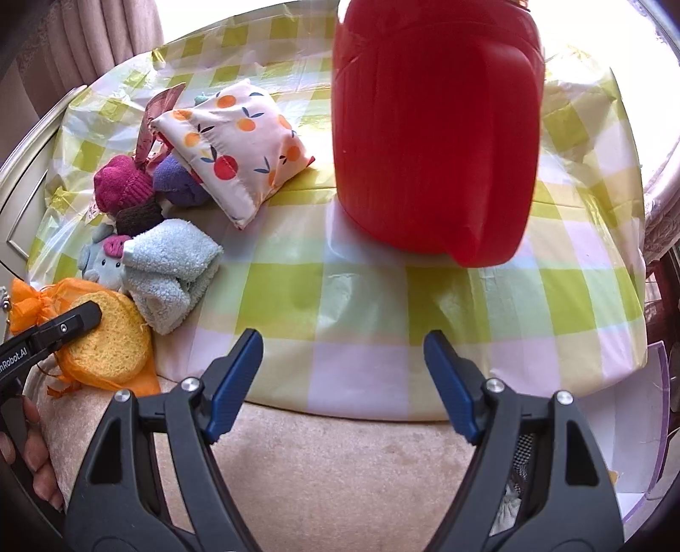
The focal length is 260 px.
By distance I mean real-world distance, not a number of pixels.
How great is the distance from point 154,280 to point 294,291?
0.090m

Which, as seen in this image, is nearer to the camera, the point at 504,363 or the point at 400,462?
the point at 400,462

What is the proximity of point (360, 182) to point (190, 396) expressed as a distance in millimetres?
125

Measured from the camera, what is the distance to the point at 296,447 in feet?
0.372

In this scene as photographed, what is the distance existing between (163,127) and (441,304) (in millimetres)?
230

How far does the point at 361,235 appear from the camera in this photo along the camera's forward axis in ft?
0.603

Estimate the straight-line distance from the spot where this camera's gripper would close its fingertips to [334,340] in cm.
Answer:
2.1

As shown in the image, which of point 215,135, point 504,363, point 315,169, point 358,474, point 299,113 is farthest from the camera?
point 299,113

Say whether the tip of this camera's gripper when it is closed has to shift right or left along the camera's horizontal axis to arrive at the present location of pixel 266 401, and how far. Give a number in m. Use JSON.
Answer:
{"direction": "left", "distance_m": 0.045}

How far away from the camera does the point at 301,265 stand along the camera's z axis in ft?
0.574

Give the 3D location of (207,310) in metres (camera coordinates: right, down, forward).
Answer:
(-0.095, 0.032, 0.162)

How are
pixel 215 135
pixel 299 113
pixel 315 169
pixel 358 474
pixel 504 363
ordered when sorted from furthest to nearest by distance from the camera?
pixel 299 113
pixel 315 169
pixel 215 135
pixel 504 363
pixel 358 474

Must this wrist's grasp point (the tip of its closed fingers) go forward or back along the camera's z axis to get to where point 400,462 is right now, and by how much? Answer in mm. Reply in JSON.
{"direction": "back", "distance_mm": 25}

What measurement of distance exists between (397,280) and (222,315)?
119 mm

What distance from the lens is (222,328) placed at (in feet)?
0.508

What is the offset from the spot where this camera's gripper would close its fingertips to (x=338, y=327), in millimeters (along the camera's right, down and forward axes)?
(-4, 1, 22)

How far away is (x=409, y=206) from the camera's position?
0.411 feet

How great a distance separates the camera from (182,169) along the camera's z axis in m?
0.172

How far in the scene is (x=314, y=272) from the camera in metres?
0.172

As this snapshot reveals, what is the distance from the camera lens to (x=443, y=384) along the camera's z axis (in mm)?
86

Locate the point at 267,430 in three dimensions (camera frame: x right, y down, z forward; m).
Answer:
(-0.042, 0.093, 0.119)

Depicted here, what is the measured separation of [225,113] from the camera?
0.512ft

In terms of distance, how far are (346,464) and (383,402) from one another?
0.134 feet

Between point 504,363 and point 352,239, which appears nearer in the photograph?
point 504,363

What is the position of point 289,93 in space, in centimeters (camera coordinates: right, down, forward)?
(-8.5, -26.5, 33.8)

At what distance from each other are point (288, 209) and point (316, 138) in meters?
0.106

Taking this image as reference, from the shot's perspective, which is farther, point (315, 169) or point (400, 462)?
point (315, 169)
